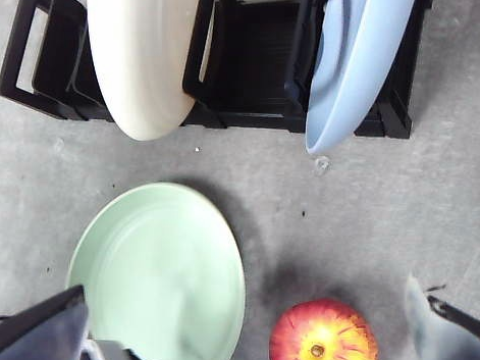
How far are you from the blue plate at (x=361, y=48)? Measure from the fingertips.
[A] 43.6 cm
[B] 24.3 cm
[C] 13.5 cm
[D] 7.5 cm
[C]
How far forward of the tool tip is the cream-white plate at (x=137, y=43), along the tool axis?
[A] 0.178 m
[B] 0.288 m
[A]
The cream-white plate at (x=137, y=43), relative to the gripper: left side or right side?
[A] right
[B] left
[B]
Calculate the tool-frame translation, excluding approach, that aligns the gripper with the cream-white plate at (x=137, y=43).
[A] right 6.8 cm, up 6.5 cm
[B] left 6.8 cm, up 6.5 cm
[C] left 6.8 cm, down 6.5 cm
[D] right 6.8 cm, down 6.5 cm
[B]
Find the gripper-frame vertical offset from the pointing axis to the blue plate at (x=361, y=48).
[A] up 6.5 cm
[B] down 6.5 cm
[A]
